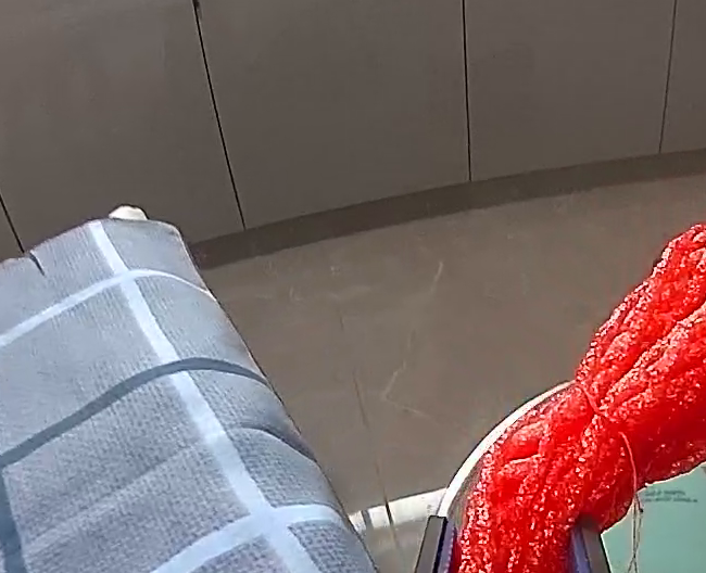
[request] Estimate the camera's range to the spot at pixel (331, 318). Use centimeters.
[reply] 111.9 centimetres
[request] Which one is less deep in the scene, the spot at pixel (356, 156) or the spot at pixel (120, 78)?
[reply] the spot at pixel (120, 78)
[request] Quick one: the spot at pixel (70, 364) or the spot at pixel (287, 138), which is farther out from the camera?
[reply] the spot at pixel (287, 138)
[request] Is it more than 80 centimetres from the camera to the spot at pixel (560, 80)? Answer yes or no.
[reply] yes
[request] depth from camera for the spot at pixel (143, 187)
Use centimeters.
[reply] 113.0 centimetres
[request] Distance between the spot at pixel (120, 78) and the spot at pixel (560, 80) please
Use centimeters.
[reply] 75.4 centimetres
